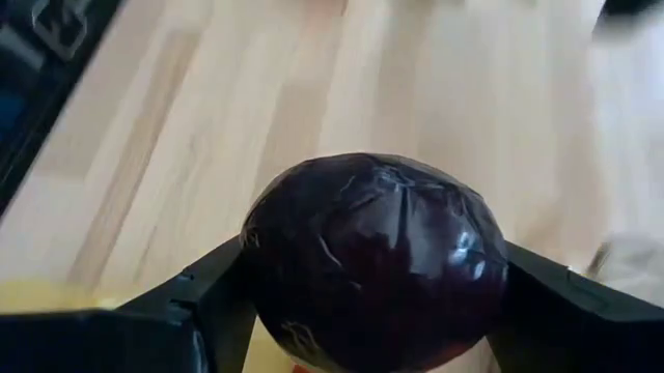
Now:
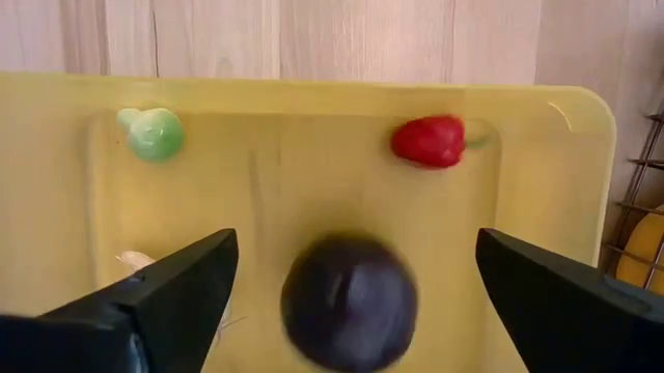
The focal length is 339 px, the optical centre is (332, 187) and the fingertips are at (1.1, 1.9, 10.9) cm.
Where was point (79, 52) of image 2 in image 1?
[84, 268]
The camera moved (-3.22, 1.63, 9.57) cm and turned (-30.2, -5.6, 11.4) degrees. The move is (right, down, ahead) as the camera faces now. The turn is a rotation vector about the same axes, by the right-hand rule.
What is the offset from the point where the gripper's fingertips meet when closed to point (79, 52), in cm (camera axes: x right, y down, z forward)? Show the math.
In image 1: (84, 268)
Lens distortion: too large to triangulate
Depth ≈ 19.2 cm
Right of the camera ≈ -14.6 cm
Down from the camera ≈ -7.8 cm
Offset = (right, down, depth) − fingertips = (-14.6, -7.8, 19.2) − (1.1, 1.9, 10.9) = (-15.7, -9.7, 8.3) cm
Between the fingers? no
